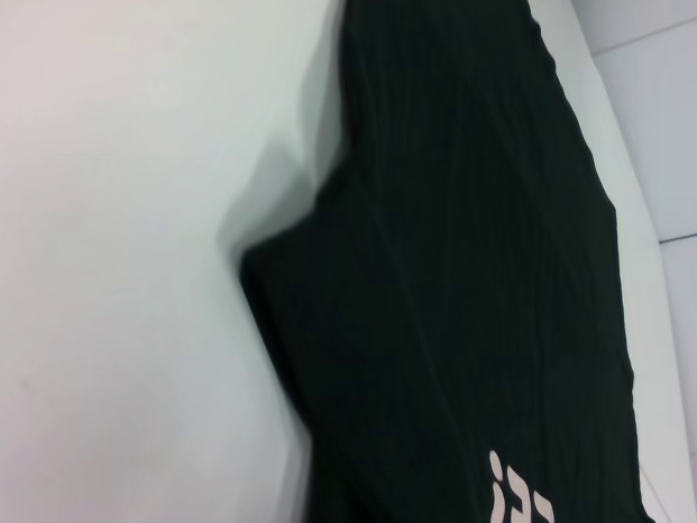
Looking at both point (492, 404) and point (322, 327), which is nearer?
point (322, 327)

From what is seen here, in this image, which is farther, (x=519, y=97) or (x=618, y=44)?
(x=618, y=44)

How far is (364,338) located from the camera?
239mm

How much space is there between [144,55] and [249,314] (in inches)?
2.96

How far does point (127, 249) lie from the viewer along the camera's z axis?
6.31 inches

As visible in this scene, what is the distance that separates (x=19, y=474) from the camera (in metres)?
0.126

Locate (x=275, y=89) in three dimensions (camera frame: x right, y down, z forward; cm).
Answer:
(-2.5, -5.9, 23.3)

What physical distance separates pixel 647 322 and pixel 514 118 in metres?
0.475

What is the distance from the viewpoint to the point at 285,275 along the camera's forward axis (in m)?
0.209

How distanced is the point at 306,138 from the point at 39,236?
0.121 meters

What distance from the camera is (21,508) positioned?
4.92 inches

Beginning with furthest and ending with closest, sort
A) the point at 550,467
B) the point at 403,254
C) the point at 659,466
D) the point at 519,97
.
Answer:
1. the point at 659,466
2. the point at 519,97
3. the point at 550,467
4. the point at 403,254

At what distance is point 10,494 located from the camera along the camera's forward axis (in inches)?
4.87

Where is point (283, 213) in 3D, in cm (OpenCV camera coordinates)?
(-2.1, -1.5, 22.0)

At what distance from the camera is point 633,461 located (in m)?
0.586

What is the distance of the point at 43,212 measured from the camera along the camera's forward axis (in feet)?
0.470

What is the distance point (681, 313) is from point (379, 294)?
3.164 ft

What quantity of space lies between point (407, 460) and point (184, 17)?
164mm

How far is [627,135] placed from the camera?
3.407ft

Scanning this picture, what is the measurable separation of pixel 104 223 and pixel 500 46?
410 millimetres

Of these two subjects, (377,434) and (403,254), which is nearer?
(377,434)

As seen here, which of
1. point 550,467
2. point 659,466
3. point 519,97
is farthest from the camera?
point 659,466

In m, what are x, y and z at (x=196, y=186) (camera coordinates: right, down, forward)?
(-0.041, -0.020, 0.187)
